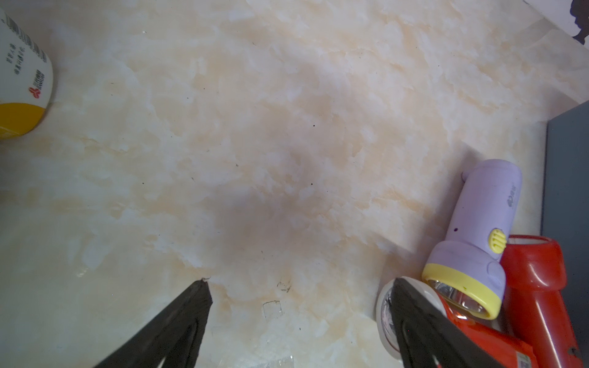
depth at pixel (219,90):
166 mm.
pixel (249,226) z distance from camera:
150 mm.
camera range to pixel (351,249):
163 mm.
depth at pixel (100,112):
144 mm.
